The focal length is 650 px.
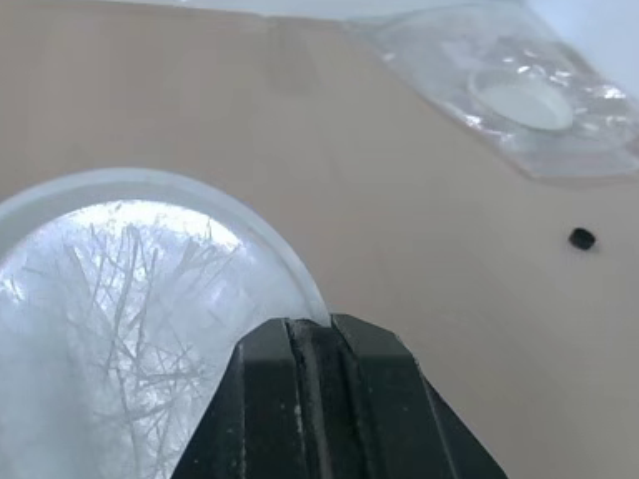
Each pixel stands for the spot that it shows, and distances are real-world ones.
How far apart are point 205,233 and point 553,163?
1.729 feet

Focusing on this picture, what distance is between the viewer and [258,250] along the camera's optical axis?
10.9cm

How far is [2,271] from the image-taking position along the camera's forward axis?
110 mm

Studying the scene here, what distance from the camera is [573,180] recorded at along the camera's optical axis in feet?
1.932

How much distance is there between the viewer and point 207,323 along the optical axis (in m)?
0.109

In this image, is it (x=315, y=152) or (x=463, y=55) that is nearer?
(x=315, y=152)

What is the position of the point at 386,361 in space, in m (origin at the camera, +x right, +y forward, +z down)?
(0.007, 0.074, 0.014)

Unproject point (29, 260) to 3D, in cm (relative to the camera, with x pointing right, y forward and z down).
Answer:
(-5.1, 11.1, 0.4)

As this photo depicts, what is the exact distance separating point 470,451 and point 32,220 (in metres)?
0.083

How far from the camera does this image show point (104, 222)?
113 millimetres

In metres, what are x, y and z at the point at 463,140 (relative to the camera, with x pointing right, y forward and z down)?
(0.123, 0.589, -0.085)

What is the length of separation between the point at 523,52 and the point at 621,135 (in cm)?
15.2

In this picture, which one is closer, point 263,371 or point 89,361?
point 263,371

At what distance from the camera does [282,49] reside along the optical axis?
629 millimetres

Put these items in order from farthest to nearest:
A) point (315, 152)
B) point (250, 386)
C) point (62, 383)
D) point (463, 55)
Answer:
point (463, 55) → point (315, 152) → point (62, 383) → point (250, 386)

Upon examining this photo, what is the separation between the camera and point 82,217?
0.113m

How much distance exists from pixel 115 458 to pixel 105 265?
0.108ft

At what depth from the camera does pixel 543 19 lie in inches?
32.38

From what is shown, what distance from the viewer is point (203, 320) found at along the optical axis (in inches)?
4.30

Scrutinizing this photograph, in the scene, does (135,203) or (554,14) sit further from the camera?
(554,14)

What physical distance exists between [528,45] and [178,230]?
0.724m

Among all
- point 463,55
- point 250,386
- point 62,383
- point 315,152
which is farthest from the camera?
point 463,55

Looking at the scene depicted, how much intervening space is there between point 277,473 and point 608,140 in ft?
2.121
